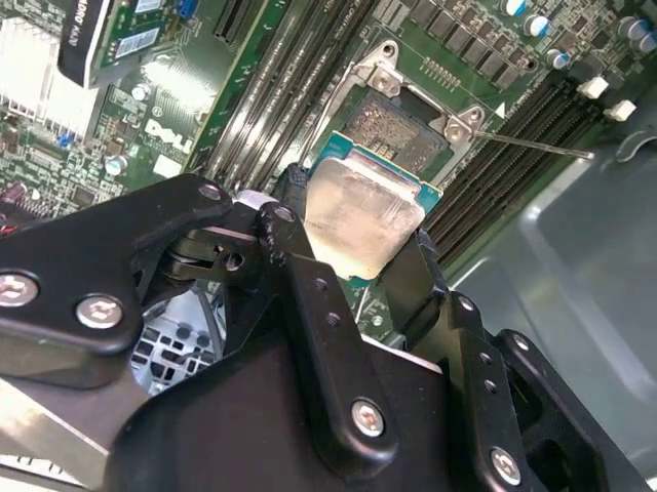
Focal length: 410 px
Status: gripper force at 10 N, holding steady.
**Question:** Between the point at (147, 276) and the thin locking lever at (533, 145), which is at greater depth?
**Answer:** The thin locking lever at (533, 145)

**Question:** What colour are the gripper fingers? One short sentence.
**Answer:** The gripper fingers are black.

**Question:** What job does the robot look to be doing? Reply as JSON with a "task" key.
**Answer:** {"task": "installing or removing a processor on a motherboard"}

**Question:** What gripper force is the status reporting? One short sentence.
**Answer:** The reported gripper force is 10 N.

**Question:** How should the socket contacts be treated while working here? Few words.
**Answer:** Don't touch or bump them.

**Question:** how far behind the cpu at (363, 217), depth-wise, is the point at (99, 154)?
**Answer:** 8.0cm

